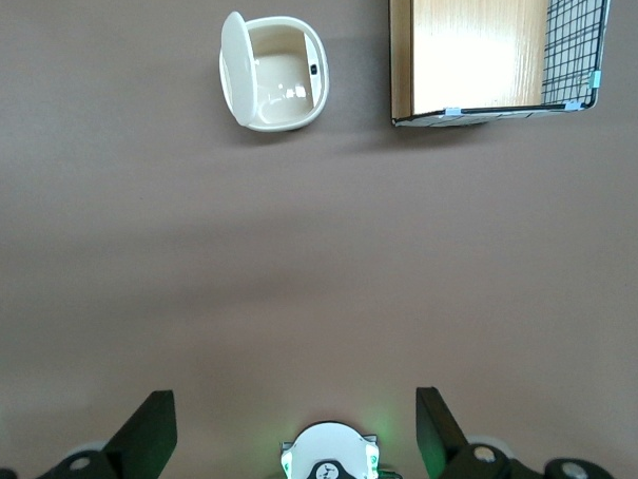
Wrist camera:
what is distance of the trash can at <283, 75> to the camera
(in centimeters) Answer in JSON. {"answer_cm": 60.8}
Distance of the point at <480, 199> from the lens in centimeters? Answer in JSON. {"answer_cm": 67.6}
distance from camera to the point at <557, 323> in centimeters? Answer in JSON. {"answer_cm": 72.8}
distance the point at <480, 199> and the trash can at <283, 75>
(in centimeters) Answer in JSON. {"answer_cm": 37.6}
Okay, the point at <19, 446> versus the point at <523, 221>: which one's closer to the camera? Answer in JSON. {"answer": "point at <523, 221>"}
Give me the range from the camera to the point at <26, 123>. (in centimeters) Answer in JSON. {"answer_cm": 65.4}
